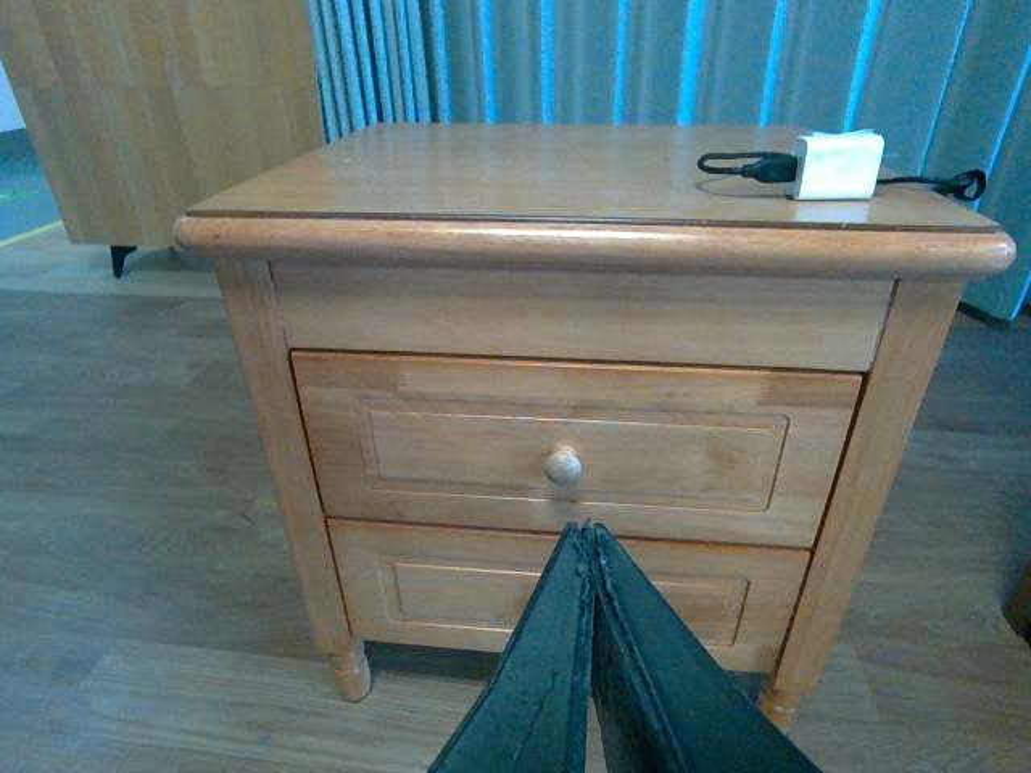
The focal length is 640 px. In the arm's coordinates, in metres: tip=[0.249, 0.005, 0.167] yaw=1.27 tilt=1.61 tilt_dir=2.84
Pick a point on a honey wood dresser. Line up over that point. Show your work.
Honey wood dresser: at (513, 330)
Spot straight below the gripper: below the image
Gap right in the image: about -0.013 m
Gap up in the image: about 0.295 m
Image right, in the arm's axes = (cos(yaw), sin(yaw)) = (cos(1.27), sin(1.27)) = (0.296, 0.955)
Image up, in the arm's axes = (-sin(yaw), cos(yaw)) = (-0.955, 0.296)
Move = gap right * image right + gap up * image up = -0.013 * (0.296, 0.955) + 0.295 * (-0.955, 0.296) = (-0.286, 0.075) m
Target = tip + move = (0.249, 0.005) + (-0.286, 0.075) = (-0.037, 0.080) m
Length of the move = sqrt((-0.286)^2 + 0.075^2) = 0.296 m
Lined up already (within 0.02 m)? 0.296 >= 0.02, so no
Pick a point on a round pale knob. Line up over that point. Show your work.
Round pale knob: at (564, 467)
Spot straight below the gripper: below the image
Gap right in the image: about 0.018 m
Gap up in the image: about 0.279 m
Image right, in the arm's axes = (cos(yaw), sin(yaw)) = (cos(1.27), sin(1.27)) = (0.296, 0.955)
Image up, in the arm's axes = (-sin(yaw), cos(yaw)) = (-0.955, 0.296)
Move = gap right * image right + gap up * image up = 0.018 * (0.296, 0.955) + 0.279 * (-0.955, 0.296) = (-0.261, 0.100) m
Target = tip + move = (0.249, 0.005) + (-0.261, 0.100) = (-0.012, 0.105) m
Length of the move = sqrt((-0.261)^2 + 0.100^2) = 0.280 m
Lined up already (within 0.02 m)? 0.280 >= 0.02, so no
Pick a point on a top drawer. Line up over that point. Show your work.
Top drawer: at (556, 314)
Spot straight below the gripper: below the image
Gap right in the image: about 0.013 m
Gap up in the image: about 0.291 m
Image right, in the arm's axes = (cos(yaw), sin(yaw)) = (cos(1.27), sin(1.27)) = (0.296, 0.955)
Image up, in the arm's axes = (-sin(yaw), cos(yaw)) = (-0.955, 0.296)
Move = gap right * image right + gap up * image up = 0.013 * (0.296, 0.955) + 0.291 * (-0.955, 0.296) = (-0.274, 0.099) m
Target = tip + move = (0.249, 0.005) + (-0.274, 0.099) = (-0.025, 0.104) m
Length of the move = sqrt((-0.274)^2 + 0.099^2) = 0.291 m
Lined up already (within 0.02 m)? 0.291 >= 0.02, so no
